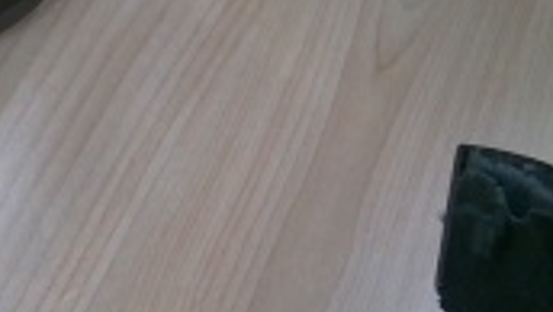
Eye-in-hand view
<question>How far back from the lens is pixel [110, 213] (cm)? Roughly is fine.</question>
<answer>20 centimeters</answer>
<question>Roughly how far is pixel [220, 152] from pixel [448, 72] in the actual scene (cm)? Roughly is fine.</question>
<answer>9 centimeters</answer>
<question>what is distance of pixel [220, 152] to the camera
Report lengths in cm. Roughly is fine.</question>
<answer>22 centimeters</answer>
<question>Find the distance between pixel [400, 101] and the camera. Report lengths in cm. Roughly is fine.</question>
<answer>25 centimeters</answer>
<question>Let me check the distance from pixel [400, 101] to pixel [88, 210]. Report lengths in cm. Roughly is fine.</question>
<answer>12 centimeters</answer>
